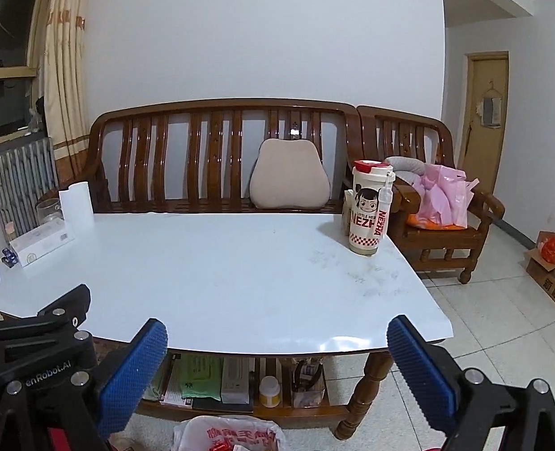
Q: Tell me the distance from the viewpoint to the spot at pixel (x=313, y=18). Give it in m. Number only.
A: 1.332
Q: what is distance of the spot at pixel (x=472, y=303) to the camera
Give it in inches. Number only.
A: 46.2
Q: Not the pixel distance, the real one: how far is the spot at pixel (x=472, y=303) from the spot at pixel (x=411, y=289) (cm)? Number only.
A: 110.7
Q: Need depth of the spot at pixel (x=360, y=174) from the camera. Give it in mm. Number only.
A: 514
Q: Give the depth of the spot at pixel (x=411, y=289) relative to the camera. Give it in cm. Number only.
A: 46.7
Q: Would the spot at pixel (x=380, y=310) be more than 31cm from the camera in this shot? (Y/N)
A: Y
